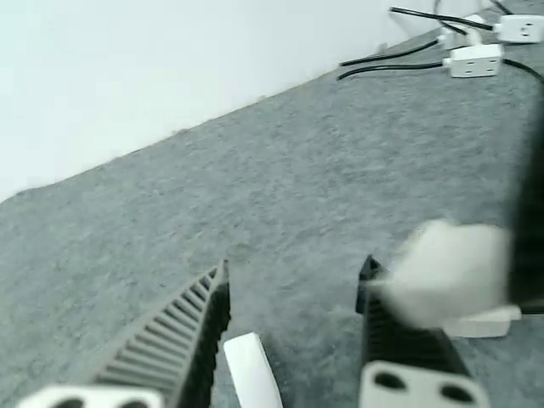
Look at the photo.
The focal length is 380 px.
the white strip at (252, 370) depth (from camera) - 21 centimetres.
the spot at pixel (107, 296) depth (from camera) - 30 centimetres.
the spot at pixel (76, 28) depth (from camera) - 37 centimetres.
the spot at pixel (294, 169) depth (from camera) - 38 centimetres.
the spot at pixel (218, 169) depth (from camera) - 40 centimetres.
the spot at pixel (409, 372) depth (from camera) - 8 centimetres.
